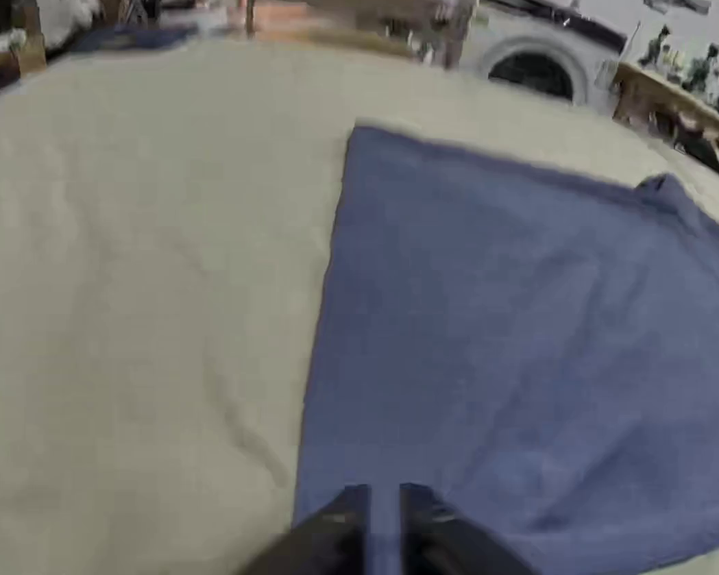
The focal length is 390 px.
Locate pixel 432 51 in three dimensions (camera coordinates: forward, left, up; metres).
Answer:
(1.454, -0.294, 1.009)

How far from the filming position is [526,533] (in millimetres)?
159

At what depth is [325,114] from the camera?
1.607 ft

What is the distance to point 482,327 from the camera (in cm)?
25.6

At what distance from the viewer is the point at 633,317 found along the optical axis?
288 mm

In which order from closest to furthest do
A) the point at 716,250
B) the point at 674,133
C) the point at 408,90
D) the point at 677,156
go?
the point at 716,250
the point at 408,90
the point at 677,156
the point at 674,133

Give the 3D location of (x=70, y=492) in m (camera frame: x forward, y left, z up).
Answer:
(0.145, 0.149, -0.100)

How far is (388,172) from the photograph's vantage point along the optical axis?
377 millimetres

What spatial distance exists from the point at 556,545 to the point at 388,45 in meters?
1.930

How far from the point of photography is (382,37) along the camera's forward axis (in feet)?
5.728

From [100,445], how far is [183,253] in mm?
149

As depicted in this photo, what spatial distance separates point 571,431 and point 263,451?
18.2cm

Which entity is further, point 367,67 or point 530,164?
point 367,67

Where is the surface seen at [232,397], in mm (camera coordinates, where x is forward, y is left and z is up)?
(200, 70, -59)

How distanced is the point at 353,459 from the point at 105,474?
0.130 meters

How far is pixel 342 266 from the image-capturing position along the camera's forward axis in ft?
0.919

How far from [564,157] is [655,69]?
6760mm

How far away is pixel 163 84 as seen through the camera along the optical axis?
0.521m

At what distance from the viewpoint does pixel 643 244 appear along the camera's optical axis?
14.90 inches

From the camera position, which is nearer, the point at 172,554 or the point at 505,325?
the point at 172,554

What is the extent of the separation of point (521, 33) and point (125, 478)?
153.1 cm

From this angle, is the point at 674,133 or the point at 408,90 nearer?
the point at 408,90

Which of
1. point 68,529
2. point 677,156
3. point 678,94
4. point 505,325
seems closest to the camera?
point 68,529
